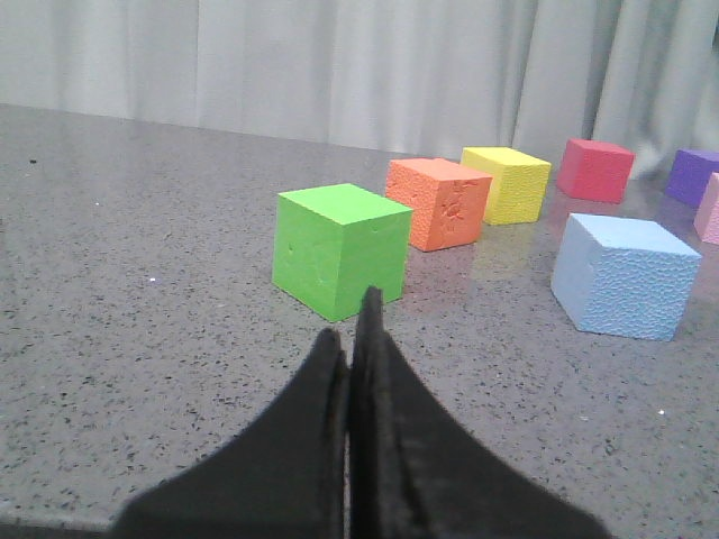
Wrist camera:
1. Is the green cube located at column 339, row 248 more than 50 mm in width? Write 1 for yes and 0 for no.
1
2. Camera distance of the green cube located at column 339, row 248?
The camera sees the green cube located at column 339, row 248 at a depth of 303 mm.
